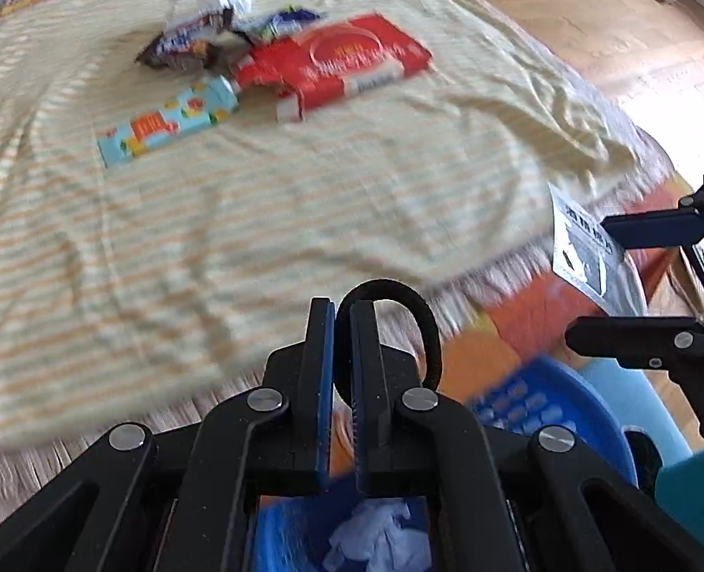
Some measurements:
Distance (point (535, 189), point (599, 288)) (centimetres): 15.8
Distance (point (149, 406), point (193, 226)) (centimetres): 10.2
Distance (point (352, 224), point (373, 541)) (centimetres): 32.5
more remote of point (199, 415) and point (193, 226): point (193, 226)
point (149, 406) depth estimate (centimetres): 19.0
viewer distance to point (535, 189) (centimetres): 28.7
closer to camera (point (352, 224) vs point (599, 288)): point (599, 288)
